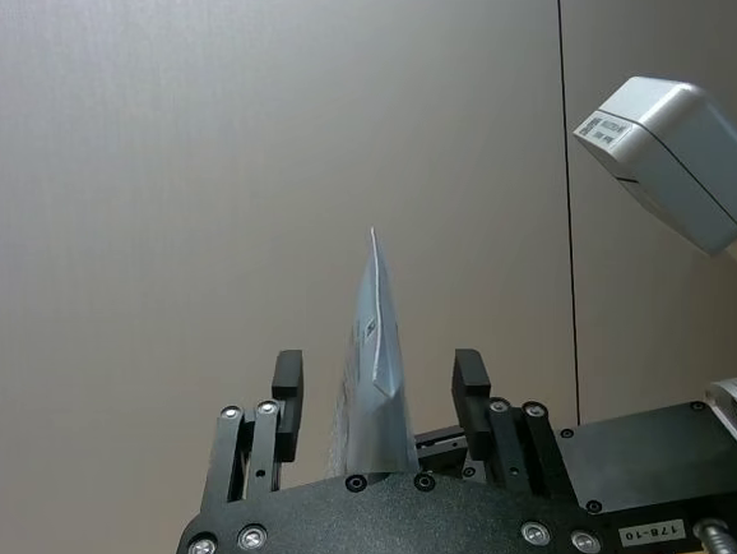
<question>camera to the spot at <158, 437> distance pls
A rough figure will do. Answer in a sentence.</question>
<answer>The spot at <158, 437> sits about 40 cm away.</answer>
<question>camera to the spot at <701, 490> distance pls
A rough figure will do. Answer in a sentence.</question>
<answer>The spot at <701, 490> sits about 16 cm away.</answer>
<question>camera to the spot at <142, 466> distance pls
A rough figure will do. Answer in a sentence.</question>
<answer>The spot at <142, 466> sits about 39 cm away.</answer>
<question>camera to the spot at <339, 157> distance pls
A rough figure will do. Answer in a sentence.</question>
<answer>The spot at <339, 157> sits about 47 cm away.</answer>
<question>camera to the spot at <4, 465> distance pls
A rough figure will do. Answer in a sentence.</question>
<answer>The spot at <4, 465> sits about 35 cm away.</answer>
